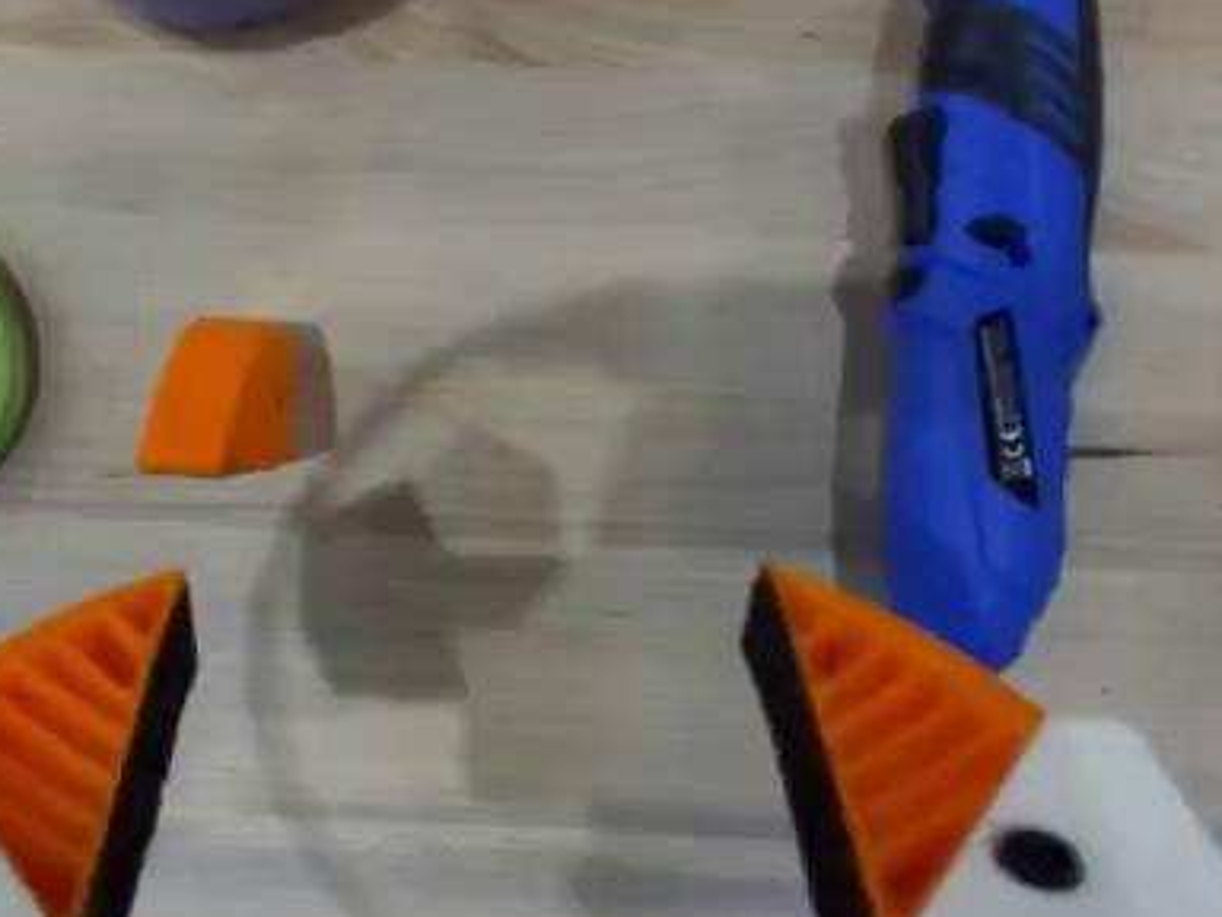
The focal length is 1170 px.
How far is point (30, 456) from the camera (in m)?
0.354
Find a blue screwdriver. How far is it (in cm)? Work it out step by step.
Location: (1000, 132)
Endpoints: (892, 326), (1095, 330)
Size in pixels = sqrt((1095 - 892)^2 + (330 - 326)^2) = 203 px
Real size: about 5.1 cm
Distance = focal length * real size / size in pixels = 1170 * 5.1 / 203 = 29.4 cm
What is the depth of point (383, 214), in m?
0.344
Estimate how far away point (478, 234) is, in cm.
34.4
